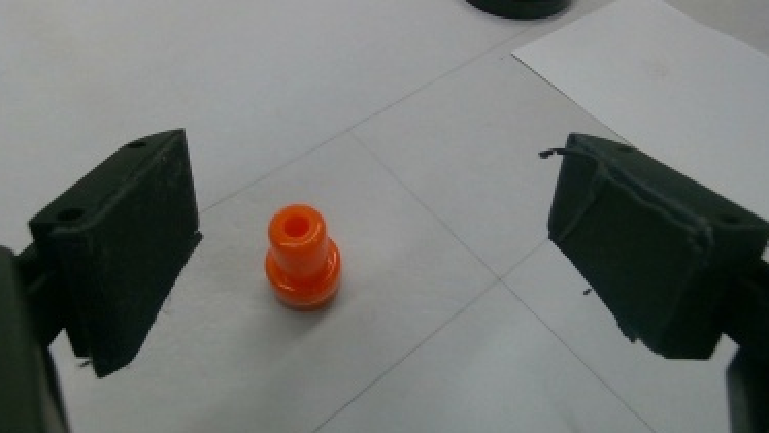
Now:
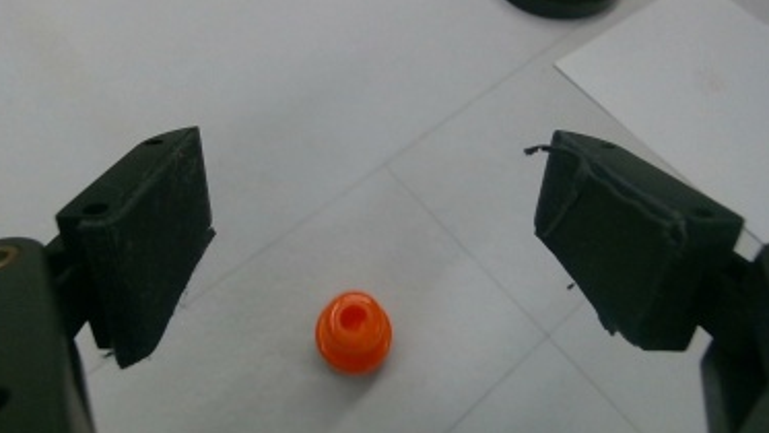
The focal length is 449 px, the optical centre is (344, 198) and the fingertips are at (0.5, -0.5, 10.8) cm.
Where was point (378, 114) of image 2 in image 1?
[344, 89]
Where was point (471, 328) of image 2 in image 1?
[424, 271]
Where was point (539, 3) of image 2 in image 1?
[497, 2]
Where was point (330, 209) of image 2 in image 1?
[294, 166]
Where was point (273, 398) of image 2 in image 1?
[219, 330]
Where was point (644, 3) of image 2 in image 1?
[595, 7]
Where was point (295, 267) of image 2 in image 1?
[255, 214]
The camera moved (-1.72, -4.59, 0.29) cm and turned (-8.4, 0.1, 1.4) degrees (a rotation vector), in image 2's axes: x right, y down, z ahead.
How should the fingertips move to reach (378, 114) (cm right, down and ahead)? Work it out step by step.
In image 1: (344, 89)
Lens distortion: small
Without the rotation = (344, 89) rotated by (8.4, -0.1, -1.4) degrees = (340, 16)
Parallax in y = 16 - 114 = -98 px
Pixels from centre = 16 - 198 = -182 px
Depth = (focal length · move down - pixels from centre · move ahead) / parallax = (449 · (-4.59) - (-182) · 0.29) / (-98) = (-2060.91 - (-52.78)) / (-98) = -2008.13 / (-98) = 20.5 cm
Right of the camera = (x - centre x) · depth / focal length = (378 - 344) · 20.5 / 449 = 1.6 cm
Down from the camera = (y - centre y) · depth / focal length = (114 - 198) · 20.5 / 449 = -3.8 cm
Offset = (right, down, depth) - fingertips = (1.6, -3.8, 20.5) - (0.5, -0.5, 10.8) = (1.1, -3.3, 9.7) cm
Between the fingers? no
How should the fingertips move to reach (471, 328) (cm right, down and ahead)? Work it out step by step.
In image 1: (424, 271)
Lens distortion: small
Without the rotation = (424, 271) rotated by (8.4, -0.1, -1.4) degrees = (423, 203)
Parallax in y = 203 - 328 = -125 px
Pixels from centre = 203 - 198 = 5 px
Depth = (focal length · move down - pixels from centre · move ahead) / parallax = (449 · (-4.59) - 5 · 0.29) / (-125) = (-2060.91 - 1.45) / (-125) = -2062.36 / (-125) = 16.5 cm
Right of the camera = (x - centre x) · depth / focal length = (471 - 344) · 16.5 / 449 = 4.7 cm
Down from the camera = (y - centre y) · depth / focal length = (328 - 198) · 16.5 / 449 = 4.8 cm
Offset = (right, down, depth) - fingertips = (4.7, 4.8, 16.5) - (0.5, -0.5, 10.8) = (4.2, 5.3, 5.7) cm
Between the fingers? no
